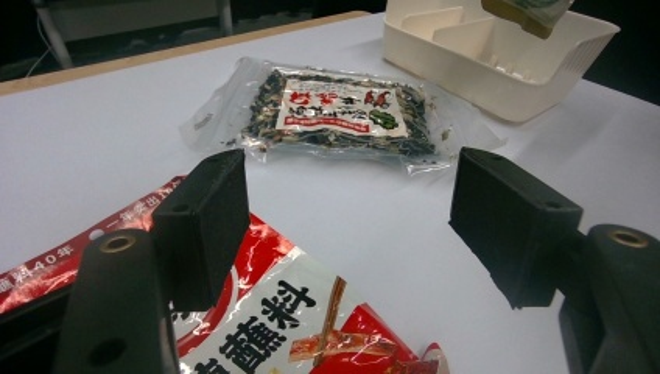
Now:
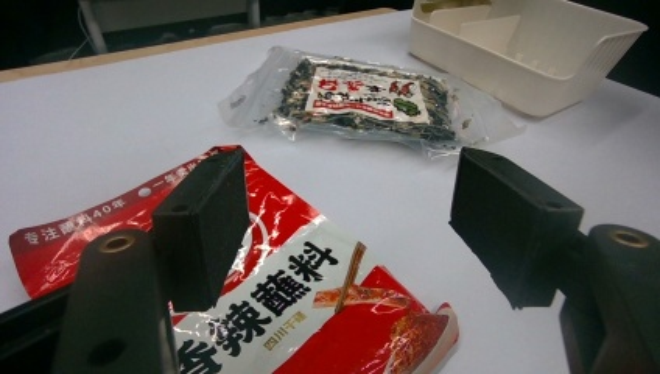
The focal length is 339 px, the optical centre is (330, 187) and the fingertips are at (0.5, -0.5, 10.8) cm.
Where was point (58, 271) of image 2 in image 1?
out of view
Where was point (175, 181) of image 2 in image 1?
[132, 218]
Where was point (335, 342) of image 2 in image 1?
out of view
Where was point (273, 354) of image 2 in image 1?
out of view
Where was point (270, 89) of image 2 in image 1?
[237, 106]
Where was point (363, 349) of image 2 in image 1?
out of view
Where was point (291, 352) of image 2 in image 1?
out of view
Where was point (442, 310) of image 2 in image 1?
[430, 353]
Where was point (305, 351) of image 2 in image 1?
out of view
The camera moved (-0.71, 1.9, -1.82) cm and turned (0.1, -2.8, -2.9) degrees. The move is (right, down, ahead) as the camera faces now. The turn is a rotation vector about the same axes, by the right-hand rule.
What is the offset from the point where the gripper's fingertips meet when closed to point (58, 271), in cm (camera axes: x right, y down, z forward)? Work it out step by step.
Match in image 1: out of view, so can't triangulate
Estimated depth ≈ 18.2 cm
Right of the camera ≈ -14.8 cm
Down from the camera ≈ 4.6 cm
From the fingertips = (right, down, depth) − fingertips = (-14.8, 4.6, 18.2) − (0.5, -0.5, 10.8) = (-15.3, 5.1, 7.4) cm
Would closing now pinch that exact spot? no
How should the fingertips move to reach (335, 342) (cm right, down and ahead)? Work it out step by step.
Match in image 1: out of view, so can't triangulate
Estimated depth ≈ 16.5 cm
Right of the camera = (x − centre x) × depth ÷ focal length = (335 − 330) × 16.5 ÷ 339 = 0.2 cm
Down from the camera = (y − centre y) × depth ÷ focal length = (342 − 187) × 16.5 ÷ 339 = 7.5 cm
From the fingertips = (right, down, depth) − fingertips = (0.2, 7.5, 16.5) − (0.5, -0.5, 10.8) = (-0.3, 8.0, 5.7) cm
Would closing now pinch that exact spot? no
